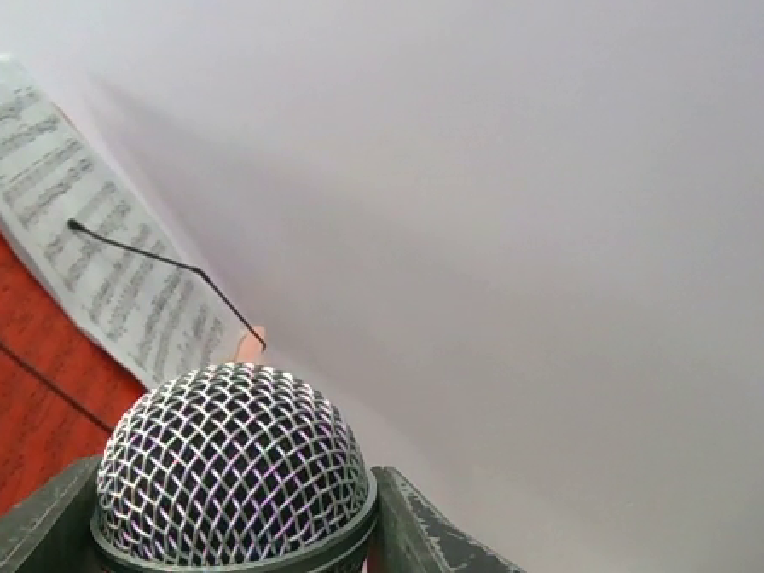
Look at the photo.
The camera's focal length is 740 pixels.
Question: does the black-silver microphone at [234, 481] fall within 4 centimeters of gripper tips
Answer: Yes.

